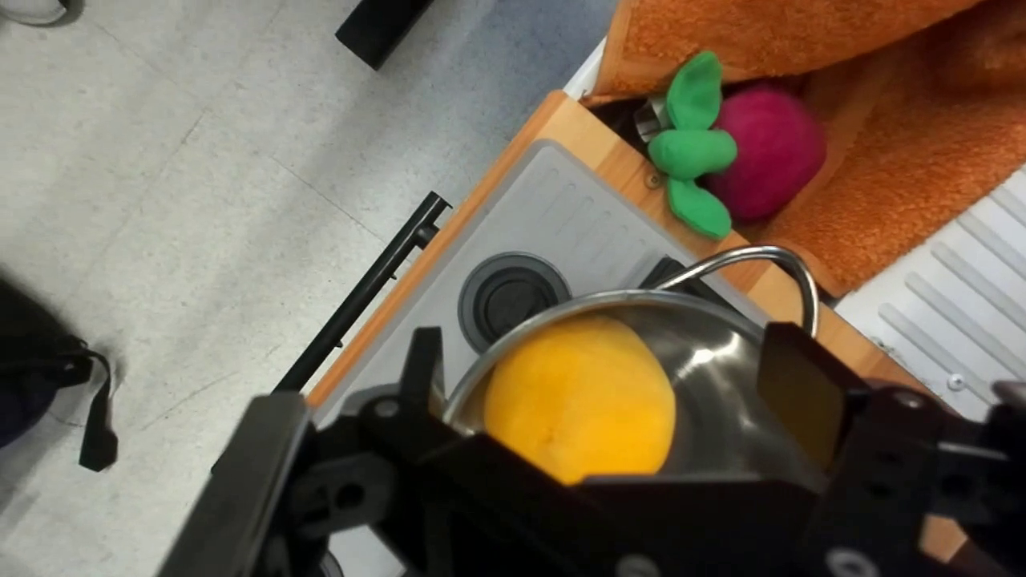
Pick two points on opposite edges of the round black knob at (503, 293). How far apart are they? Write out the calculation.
Physical span ≈ 4.6 cm
Edge pixels: (458, 321), (550, 265)
Span in the image = √((550 − 458)² + (321 − 265)²) = 108 px
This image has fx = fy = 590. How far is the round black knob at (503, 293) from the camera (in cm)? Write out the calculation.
Distance = focal length × physical span ÷ span in the image = 590 × 4.6 ÷ 108 = 25.1 cm
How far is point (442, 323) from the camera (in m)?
0.255
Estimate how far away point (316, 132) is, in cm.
79.8
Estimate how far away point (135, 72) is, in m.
0.796
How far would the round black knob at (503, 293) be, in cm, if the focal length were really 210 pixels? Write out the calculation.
Distance = focal length × physical span ÷ span in the image = 210 × 4.6 ÷ 108 = 8.9 cm
